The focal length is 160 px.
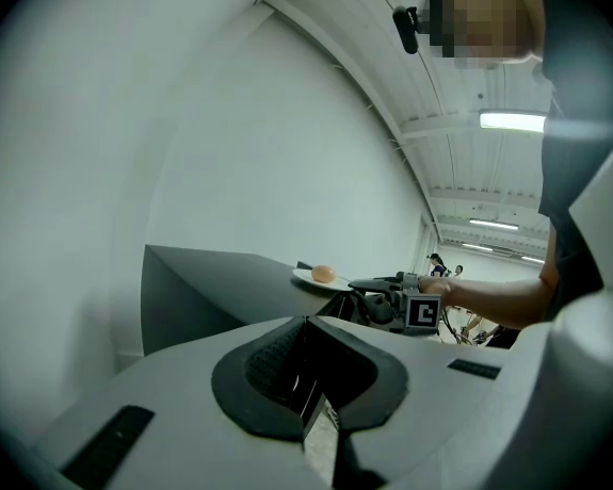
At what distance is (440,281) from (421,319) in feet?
0.343

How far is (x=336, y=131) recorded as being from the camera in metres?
1.187

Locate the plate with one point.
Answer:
[306,278]

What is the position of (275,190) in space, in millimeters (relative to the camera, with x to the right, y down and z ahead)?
(-189, -337, 944)

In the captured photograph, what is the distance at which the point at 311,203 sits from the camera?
114.6 cm

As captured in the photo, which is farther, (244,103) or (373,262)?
(373,262)

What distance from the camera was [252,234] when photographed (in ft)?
2.948

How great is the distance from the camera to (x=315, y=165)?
110.4cm

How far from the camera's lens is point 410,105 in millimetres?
1350

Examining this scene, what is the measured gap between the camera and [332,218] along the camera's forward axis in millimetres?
1307

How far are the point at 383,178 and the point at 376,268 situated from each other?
1.136 m

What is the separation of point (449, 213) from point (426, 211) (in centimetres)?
77.4

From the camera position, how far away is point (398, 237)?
224.5cm

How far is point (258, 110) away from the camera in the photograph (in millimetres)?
756

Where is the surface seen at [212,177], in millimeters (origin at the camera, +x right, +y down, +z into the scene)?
(-466, -335, 692)

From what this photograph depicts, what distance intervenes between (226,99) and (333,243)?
125.2cm

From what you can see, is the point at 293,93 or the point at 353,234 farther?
the point at 353,234

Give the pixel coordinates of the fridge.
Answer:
(208, 292)

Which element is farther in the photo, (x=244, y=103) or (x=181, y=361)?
(x=244, y=103)
